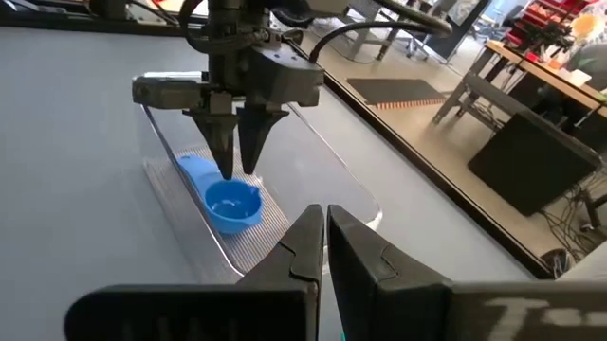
What distance separates the spot at pixel (x=340, y=173) from the camera? (Unit: cm) Write numbers in words. Thirty-two centimetres.
Looking at this photo, would you say the spot at pixel (x=514, y=134) is nearer to the camera than the spot at pixel (x=359, y=60)? (Y/N) Y.
Can you tell me which is farther away, the spot at pixel (x=519, y=54) or the spot at pixel (x=357, y=82)? The spot at pixel (x=357, y=82).
Find the difference in distance from the camera, the spot at pixel (x=542, y=78) versus the spot at pixel (x=476, y=250). (Unit: cm) Write numbers in words. Two hundred two centimetres.
